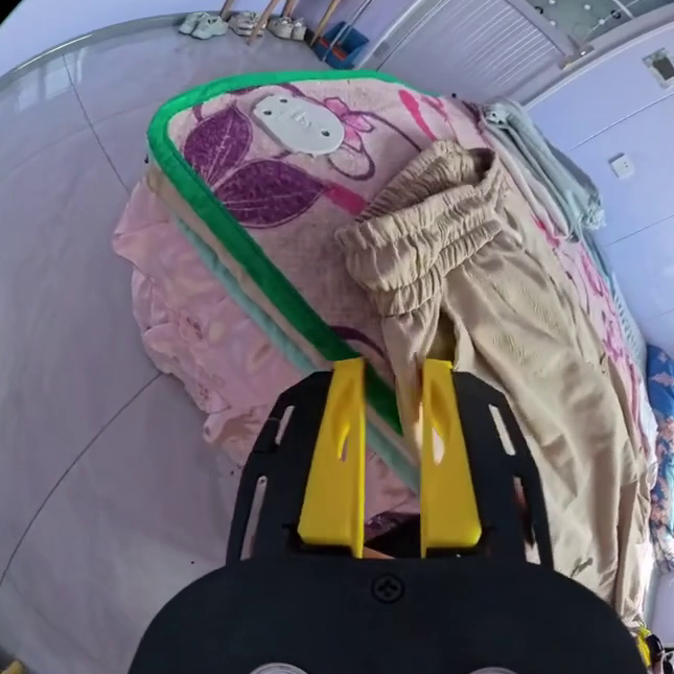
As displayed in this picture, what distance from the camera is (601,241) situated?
125.4 cm

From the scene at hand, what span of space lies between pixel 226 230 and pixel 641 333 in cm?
237.8

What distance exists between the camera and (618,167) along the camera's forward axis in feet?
3.183

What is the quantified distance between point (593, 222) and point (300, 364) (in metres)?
0.808

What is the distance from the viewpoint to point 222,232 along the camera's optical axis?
0.630ft

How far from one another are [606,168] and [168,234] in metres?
1.982

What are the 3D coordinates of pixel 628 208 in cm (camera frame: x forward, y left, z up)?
(103.8, -160.1, 80.3)

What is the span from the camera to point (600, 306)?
0.685m

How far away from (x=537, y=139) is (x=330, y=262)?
2.064 ft

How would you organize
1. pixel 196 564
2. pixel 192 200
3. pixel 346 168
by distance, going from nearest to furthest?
pixel 192 200 → pixel 346 168 → pixel 196 564

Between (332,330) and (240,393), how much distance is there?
0.158 meters

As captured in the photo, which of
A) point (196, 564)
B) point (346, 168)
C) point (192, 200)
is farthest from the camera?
point (196, 564)

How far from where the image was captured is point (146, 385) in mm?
647

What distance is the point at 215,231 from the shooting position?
19.2 centimetres

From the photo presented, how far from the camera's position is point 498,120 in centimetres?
46.5

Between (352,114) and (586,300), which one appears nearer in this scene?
(352,114)

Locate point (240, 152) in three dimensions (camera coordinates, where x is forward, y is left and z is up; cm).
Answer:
(19.4, 7.7, 13.7)

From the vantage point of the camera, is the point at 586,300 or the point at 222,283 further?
the point at 586,300

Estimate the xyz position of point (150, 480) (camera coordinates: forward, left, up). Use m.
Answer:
(0.575, 0.452, -0.316)

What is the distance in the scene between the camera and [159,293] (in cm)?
31.7

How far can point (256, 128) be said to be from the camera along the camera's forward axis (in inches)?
7.85

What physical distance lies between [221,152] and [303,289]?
0.409ft

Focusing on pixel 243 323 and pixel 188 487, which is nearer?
pixel 243 323
